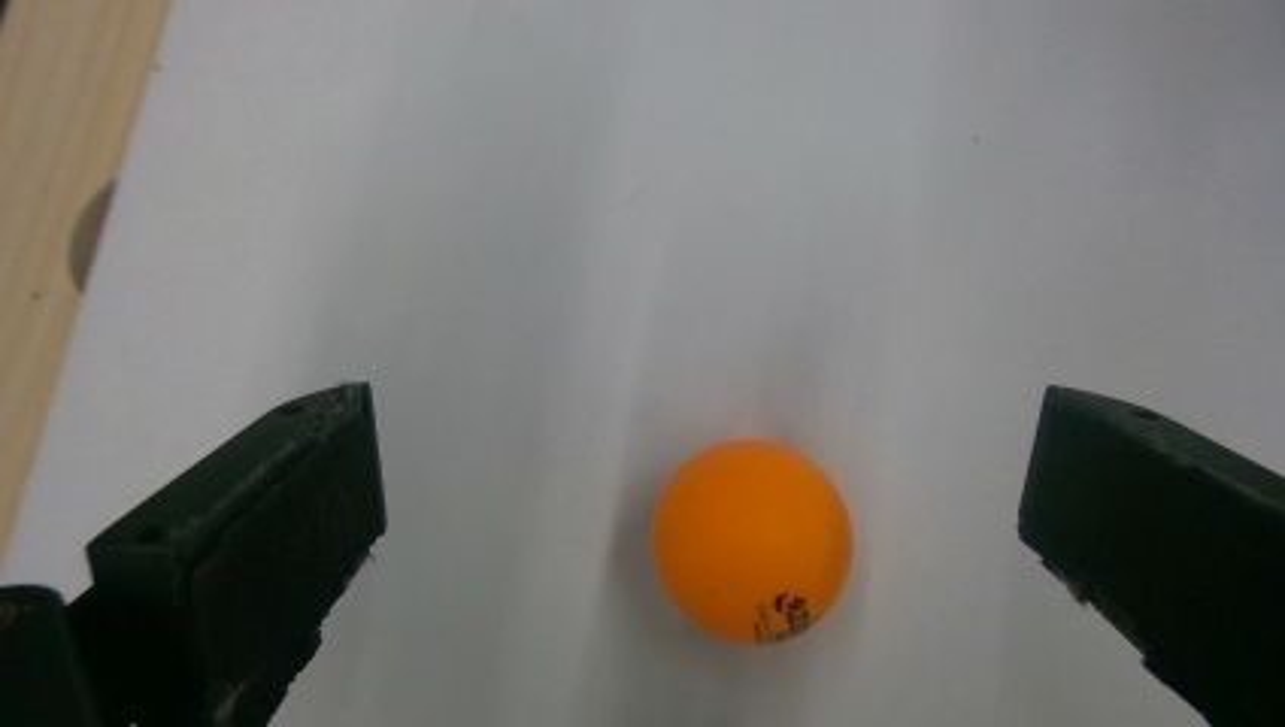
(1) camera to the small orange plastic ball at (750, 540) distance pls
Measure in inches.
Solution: about 4.7in
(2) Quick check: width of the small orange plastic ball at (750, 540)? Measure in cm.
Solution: about 3.8cm
